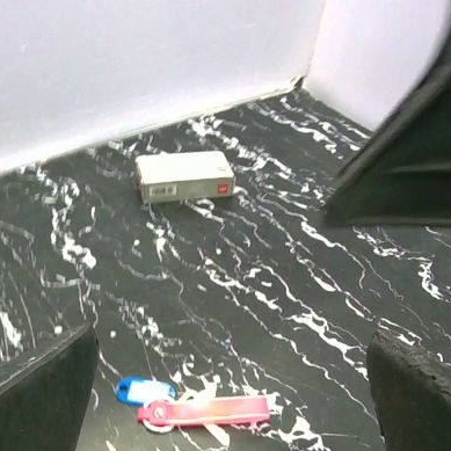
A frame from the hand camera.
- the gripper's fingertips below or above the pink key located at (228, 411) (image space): above
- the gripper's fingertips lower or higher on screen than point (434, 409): higher
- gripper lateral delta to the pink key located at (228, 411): left 0.004 metres
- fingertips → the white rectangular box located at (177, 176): 0.423 metres
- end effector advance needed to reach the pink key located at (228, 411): 0.072 metres
